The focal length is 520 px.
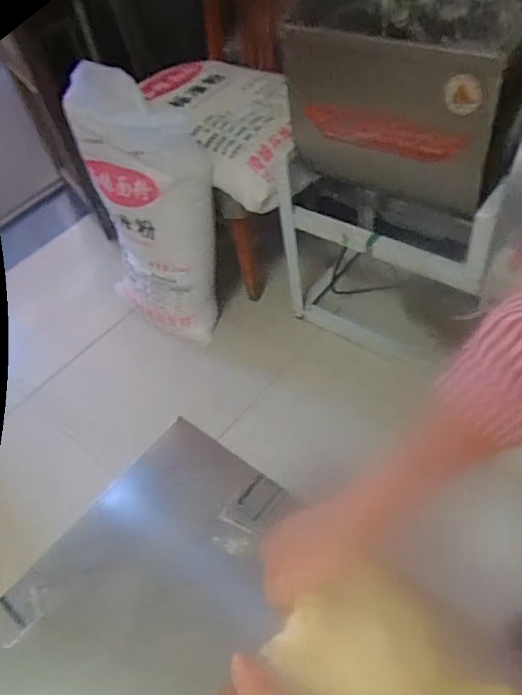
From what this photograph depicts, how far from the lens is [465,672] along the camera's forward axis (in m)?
0.375

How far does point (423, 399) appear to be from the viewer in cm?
135.8

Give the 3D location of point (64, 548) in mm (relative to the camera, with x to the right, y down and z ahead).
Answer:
(-193, 199, 515)

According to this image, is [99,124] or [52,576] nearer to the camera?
[52,576]

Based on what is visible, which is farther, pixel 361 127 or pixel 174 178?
pixel 174 178

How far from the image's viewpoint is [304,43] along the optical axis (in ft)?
3.422

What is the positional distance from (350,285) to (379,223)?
0.733ft

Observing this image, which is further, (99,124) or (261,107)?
(261,107)

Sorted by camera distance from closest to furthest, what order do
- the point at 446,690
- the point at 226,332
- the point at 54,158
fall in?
the point at 446,690 < the point at 226,332 < the point at 54,158

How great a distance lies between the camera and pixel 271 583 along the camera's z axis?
1.292ft

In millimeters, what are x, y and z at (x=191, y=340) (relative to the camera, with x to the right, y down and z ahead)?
(-238, -23, 1782)

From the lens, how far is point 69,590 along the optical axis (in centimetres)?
47.1

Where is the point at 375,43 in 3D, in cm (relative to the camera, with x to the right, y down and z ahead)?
(23.1, -61.8, 106.1)

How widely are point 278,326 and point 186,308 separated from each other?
1.016 feet

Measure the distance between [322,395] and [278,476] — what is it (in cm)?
25.3

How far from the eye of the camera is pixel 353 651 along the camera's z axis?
367 mm

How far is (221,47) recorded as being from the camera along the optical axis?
2007 mm

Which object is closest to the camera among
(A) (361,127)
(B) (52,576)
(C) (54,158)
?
(B) (52,576)

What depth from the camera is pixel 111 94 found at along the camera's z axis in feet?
4.451

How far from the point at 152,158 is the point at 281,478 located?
0.869 meters

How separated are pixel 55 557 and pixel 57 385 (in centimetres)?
134.6

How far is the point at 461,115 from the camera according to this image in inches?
37.05

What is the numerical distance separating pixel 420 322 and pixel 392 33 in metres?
0.811
